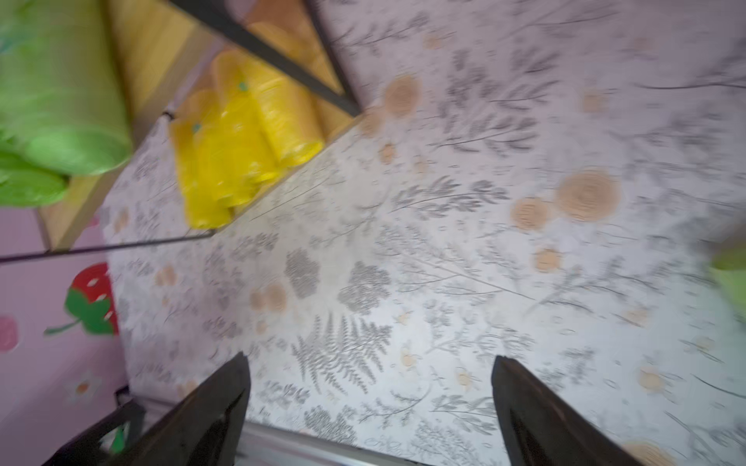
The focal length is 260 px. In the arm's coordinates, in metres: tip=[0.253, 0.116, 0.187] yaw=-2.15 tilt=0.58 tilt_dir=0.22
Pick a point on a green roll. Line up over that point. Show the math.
Green roll: pixel (63, 117)
Where the gripper would land: (448, 270)
Gap right in the picture ≈ -0.158 m
Gap up in the picture ≈ 0.099 m
Picture right, in the arm's axes = (cos(yaw), sin(yaw)) = (cos(-2.15), sin(-2.15)) = (-0.547, -0.837)
Picture up, in the arm's axes = (-sin(yaw), cos(yaw)) = (0.837, -0.547)
Move = gap right × picture right + gap up × picture up = -0.158 × (-0.547, -0.837) + 0.099 × (0.837, -0.547) = (0.169, 0.078) m
Target = tip + move = (0.253, 0.116) + (0.169, 0.078) = (0.422, 0.194) m
Length of the move = √(0.169² + 0.078²) = 0.186 m
Lined up before moving (within 0.02 m)? 0.186 ≥ 0.02, so no
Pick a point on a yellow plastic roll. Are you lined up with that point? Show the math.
Yellow plastic roll: pixel (206, 216)
Where the gripper would land: (448, 270)
Gap right in the picture ≈ -0.305 m
Gap up in the picture ≈ 0.047 m
Picture right, in the arm's axes = (cos(yaw), sin(yaw)) = (cos(-2.15), sin(-2.15)) = (-0.547, -0.837)
Picture up, in the arm's axes = (-sin(yaw), cos(yaw)) = (0.837, -0.547)
Move = gap right × picture right + gap up × picture up = -0.305 × (-0.547, -0.837) + 0.047 × (0.837, -0.547) = (0.206, 0.230) m
Target = tip + move = (0.253, 0.116) + (0.206, 0.230) = (0.459, 0.346) m
Length of the move = √(0.206² + 0.230²) = 0.309 m
Lined up (within 0.02 m)? 0.309 ≥ 0.02, so no
